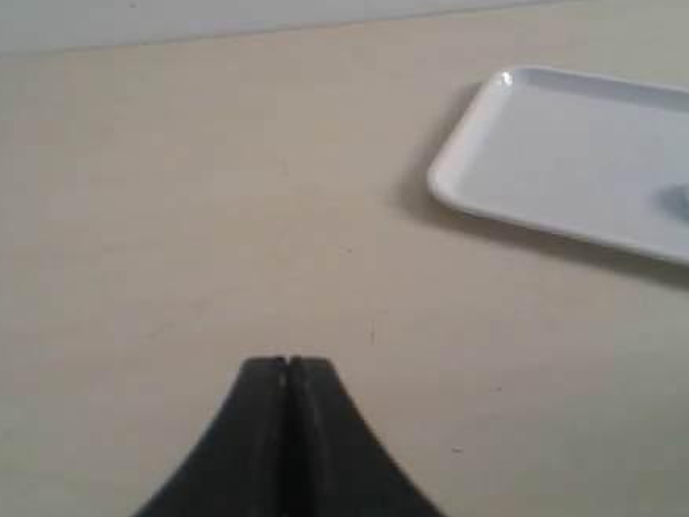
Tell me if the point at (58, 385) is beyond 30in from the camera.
no
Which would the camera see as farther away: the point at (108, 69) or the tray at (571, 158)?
point at (108, 69)
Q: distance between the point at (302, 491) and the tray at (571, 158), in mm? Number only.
436
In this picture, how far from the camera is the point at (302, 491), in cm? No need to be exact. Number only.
9
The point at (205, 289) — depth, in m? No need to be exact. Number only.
0.40
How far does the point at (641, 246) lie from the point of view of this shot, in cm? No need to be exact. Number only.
41
